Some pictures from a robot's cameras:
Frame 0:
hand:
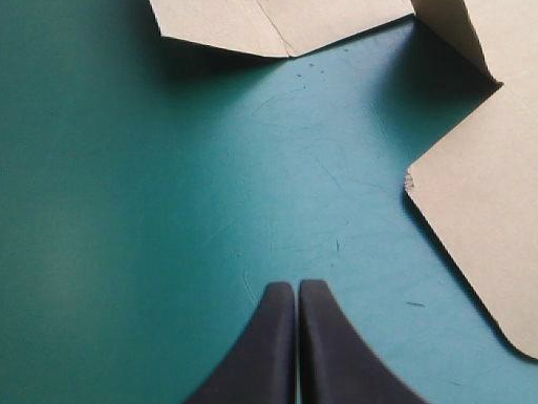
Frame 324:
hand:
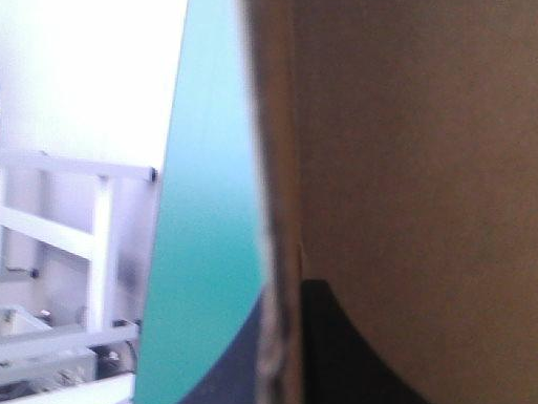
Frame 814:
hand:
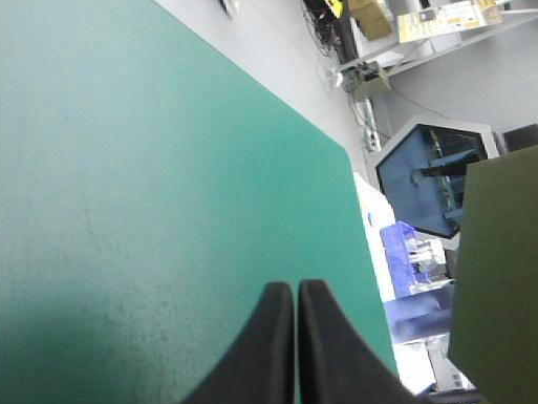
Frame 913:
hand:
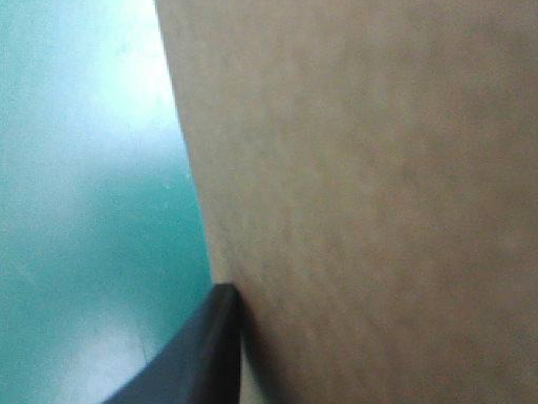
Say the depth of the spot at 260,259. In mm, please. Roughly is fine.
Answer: 84
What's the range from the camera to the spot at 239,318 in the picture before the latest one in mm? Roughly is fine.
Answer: 512
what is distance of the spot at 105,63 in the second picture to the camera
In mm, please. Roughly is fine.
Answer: 2169
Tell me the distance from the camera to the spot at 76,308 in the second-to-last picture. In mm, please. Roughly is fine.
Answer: 351
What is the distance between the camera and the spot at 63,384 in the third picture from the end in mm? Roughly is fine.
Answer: 1983
